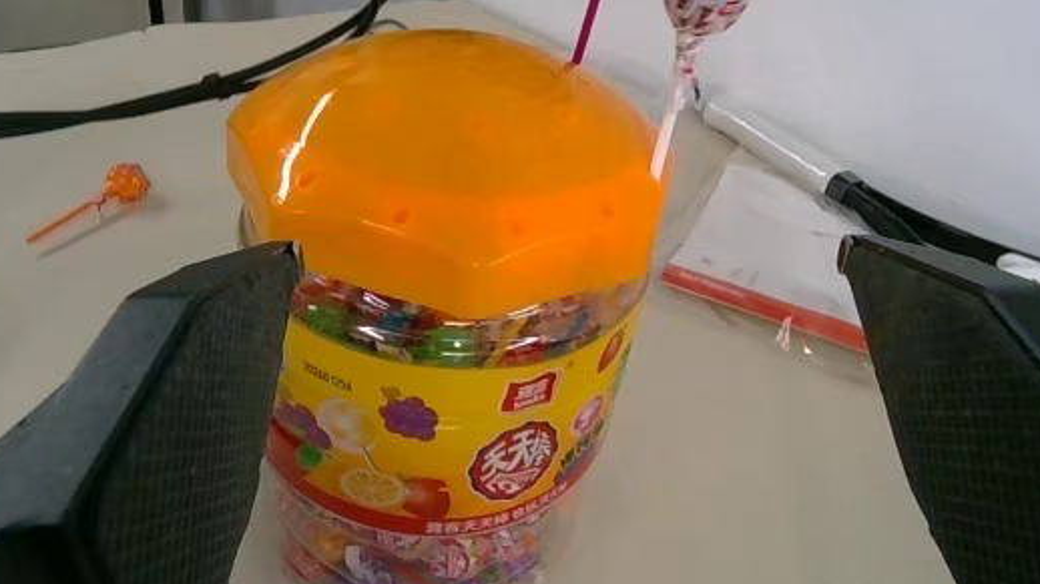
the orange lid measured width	13.3 cm
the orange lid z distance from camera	21.5 cm
